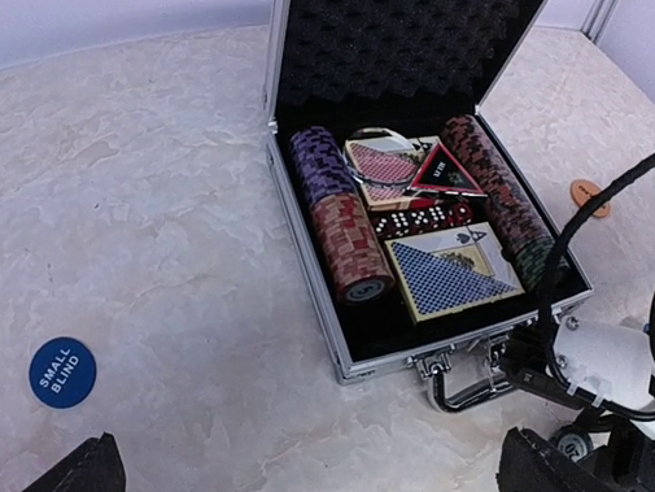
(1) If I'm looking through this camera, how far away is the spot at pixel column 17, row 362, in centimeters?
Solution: 25.4 cm
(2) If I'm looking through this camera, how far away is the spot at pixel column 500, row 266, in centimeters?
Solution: 32.1 cm
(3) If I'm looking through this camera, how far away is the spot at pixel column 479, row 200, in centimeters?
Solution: 35.4 cm
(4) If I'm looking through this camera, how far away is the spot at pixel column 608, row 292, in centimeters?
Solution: 35.2 cm
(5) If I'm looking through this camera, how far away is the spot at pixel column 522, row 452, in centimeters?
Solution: 8.6 cm
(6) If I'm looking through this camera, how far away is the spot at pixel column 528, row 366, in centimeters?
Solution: 21.0 cm
